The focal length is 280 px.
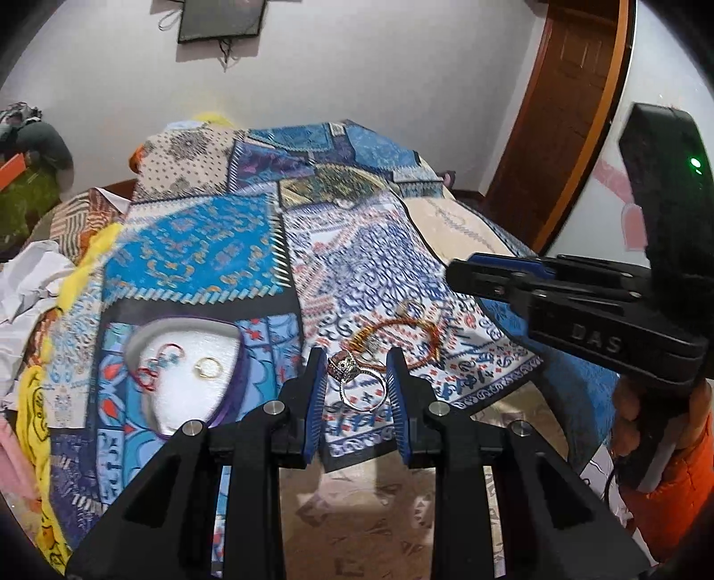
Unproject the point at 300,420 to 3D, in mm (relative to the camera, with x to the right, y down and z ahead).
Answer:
(-17, 40, 75)

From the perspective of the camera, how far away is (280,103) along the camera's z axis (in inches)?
45.58

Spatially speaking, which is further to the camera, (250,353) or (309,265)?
(309,265)

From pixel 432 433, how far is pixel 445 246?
11.48 inches

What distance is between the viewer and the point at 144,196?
42.2 centimetres

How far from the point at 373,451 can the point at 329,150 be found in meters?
0.751

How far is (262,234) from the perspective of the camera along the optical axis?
312 millimetres

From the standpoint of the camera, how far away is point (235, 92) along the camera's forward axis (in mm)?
1011

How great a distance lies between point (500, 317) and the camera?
0.753 feet

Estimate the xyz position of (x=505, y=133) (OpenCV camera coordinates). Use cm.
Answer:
(118.5, -124.5, 172.2)

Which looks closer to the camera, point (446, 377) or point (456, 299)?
point (446, 377)

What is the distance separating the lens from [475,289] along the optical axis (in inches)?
5.56

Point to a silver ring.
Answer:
(359,379)

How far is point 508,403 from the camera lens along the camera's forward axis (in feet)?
0.477

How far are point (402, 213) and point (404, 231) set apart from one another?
0.157ft

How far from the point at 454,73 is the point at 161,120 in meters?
1.734

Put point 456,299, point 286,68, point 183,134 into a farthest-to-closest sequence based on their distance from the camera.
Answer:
point 286,68
point 183,134
point 456,299

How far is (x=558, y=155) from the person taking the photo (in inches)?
51.58
